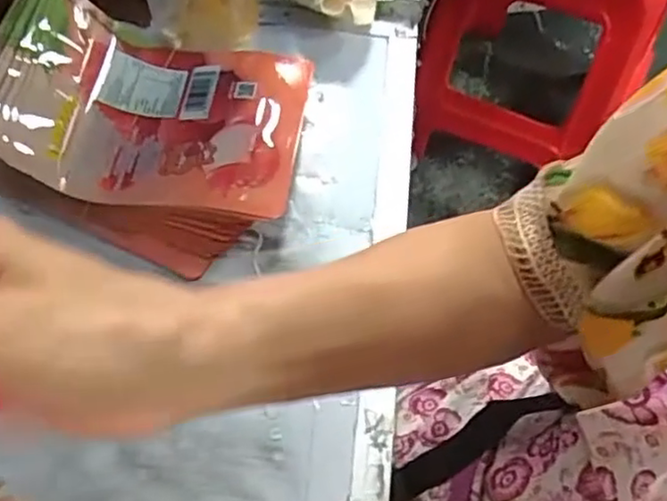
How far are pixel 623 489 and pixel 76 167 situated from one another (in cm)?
40.7

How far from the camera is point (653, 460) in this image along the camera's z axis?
0.27 meters

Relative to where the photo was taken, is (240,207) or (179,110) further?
(179,110)

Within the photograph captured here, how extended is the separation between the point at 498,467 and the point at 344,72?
356 millimetres

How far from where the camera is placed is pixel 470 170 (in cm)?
131.0

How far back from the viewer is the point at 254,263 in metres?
0.49

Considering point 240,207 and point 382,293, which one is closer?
point 382,293

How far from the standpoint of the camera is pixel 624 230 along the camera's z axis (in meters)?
0.28

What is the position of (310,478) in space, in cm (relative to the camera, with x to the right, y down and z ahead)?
(-1.6, 14.8, 41.7)

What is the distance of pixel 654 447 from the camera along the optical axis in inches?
10.72

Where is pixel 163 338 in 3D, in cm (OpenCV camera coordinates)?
(-5.3, 2.7, 19.5)

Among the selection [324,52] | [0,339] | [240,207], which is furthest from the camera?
[324,52]

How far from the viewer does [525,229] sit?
0.33m

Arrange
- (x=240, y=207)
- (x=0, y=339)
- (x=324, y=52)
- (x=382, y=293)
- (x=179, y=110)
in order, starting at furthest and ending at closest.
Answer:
(x=324, y=52) → (x=179, y=110) → (x=240, y=207) → (x=382, y=293) → (x=0, y=339)

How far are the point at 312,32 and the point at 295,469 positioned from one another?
38.9 cm

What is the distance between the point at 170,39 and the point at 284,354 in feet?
1.38

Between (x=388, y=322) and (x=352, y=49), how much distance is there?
388 mm

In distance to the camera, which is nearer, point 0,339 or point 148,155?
point 0,339

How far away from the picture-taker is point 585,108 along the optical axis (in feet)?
3.45

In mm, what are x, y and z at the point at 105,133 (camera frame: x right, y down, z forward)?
(-179, -91, 501)

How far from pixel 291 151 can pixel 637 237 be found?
0.881 ft

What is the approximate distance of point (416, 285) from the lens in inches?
11.28

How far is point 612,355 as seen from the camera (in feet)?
0.97
